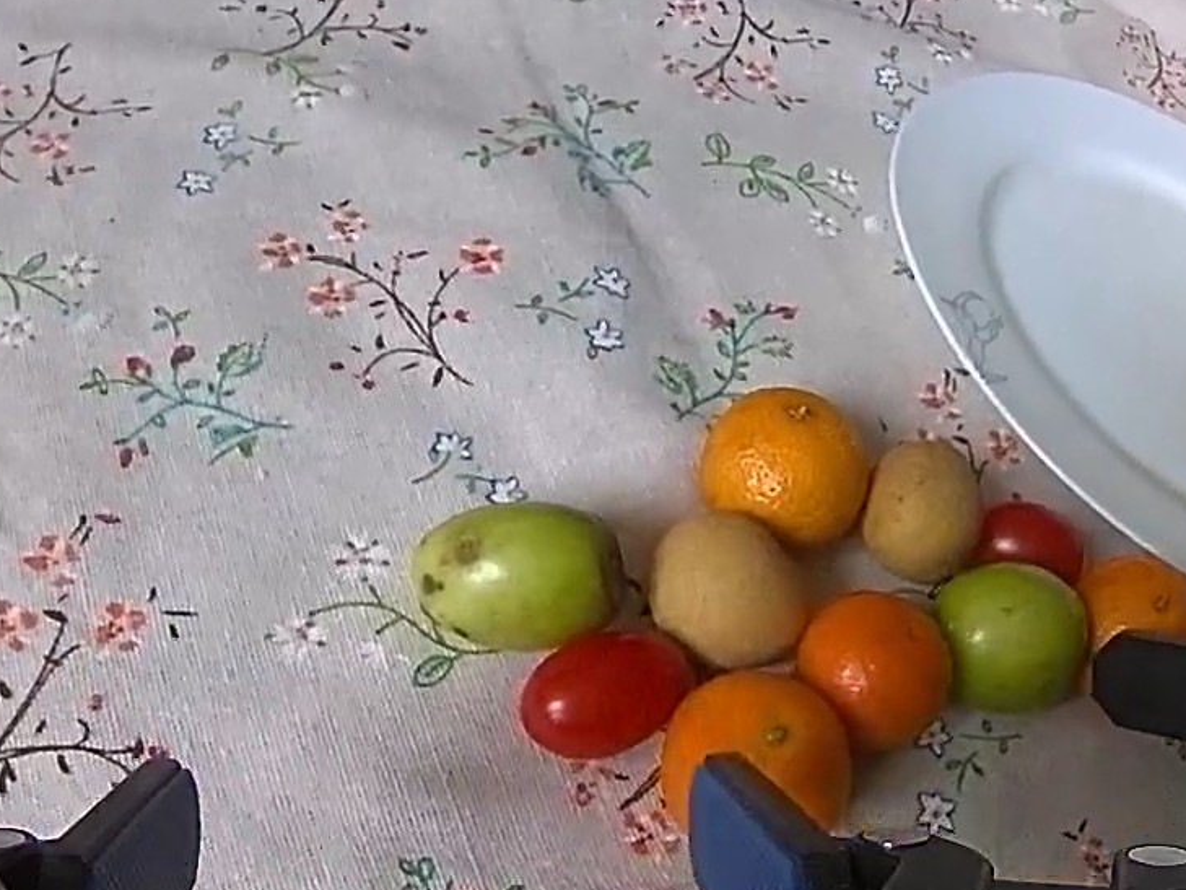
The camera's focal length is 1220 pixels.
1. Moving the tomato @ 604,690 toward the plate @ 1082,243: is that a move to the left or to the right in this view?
right
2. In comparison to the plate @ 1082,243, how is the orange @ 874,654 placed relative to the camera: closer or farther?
closer
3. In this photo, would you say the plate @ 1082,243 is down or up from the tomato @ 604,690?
up
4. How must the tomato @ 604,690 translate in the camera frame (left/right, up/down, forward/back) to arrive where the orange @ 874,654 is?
2.0 inches to the right / 0.2 inches up / 0.1 inches forward
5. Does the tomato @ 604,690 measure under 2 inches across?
yes
